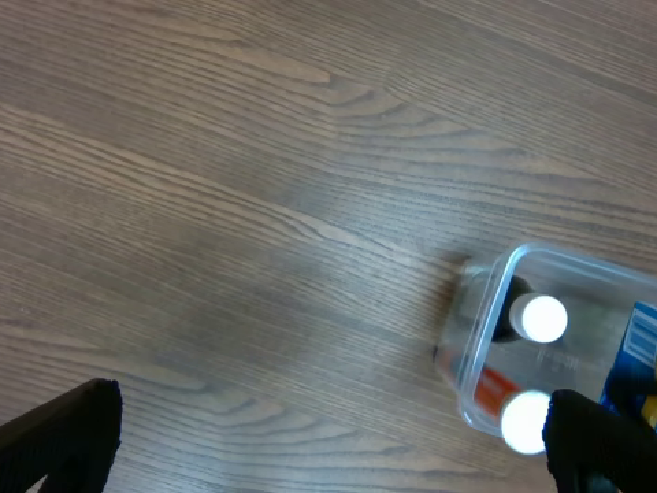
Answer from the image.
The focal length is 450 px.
**Question:** Estimate depth: the container at (474, 358). Reply in plain English.
**Answer:** That's 293mm.

**Question:** What is the Euclidean distance between the container at (474, 358) and the spot at (45, 136)? Reply in plain English.
**Answer:** ~374mm

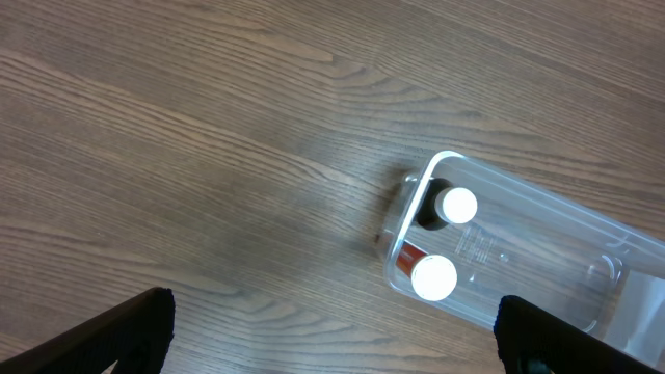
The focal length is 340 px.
**Question:** Estimate depth: the container at (540, 259). Reply in plain English.
**Answer:** That's 404mm.

**Question:** What is the Euclidean distance between the spot at (357, 289) and the container at (540, 259)? Reply in plain English.
**Answer:** ~225mm

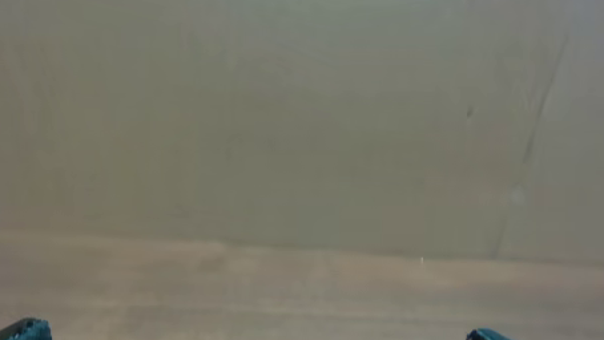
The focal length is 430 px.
**Question:** Estimate depth: the spot at (361, 106). Reply in plain English.
**Answer:** That's 616mm.

**Question:** What is the Euclidean distance between the spot at (463, 298) and the spot at (595, 69)? Reply in plain English.
**Answer:** ~353mm

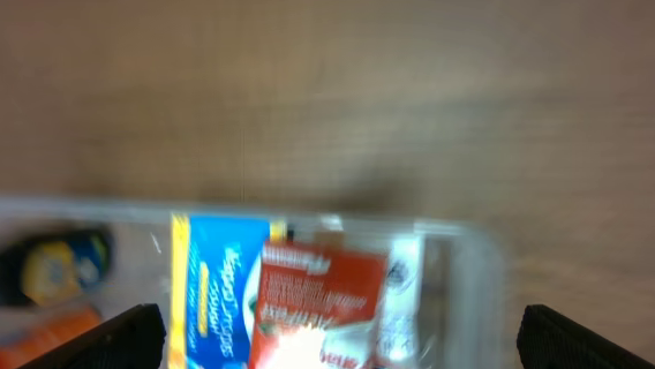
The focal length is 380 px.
**Question:** Estimate depth: the red box at (315, 322). Reply in plain English.
**Answer:** That's 183mm.

**Question:** What is the Euclidean distance between the spot at (370, 13) and the red box at (315, 322)? Reply in plain English.
**Answer:** ~192mm

